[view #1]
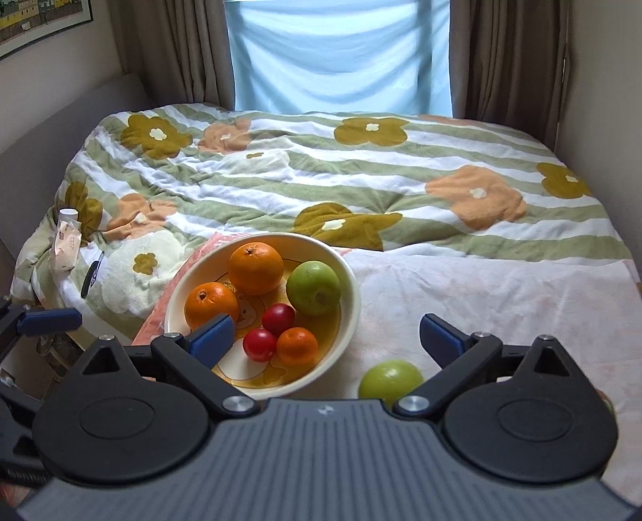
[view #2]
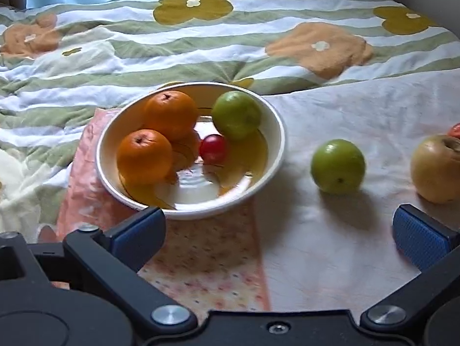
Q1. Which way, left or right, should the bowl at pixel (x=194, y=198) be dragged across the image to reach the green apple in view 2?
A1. right

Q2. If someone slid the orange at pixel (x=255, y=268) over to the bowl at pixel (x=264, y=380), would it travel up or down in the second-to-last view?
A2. down

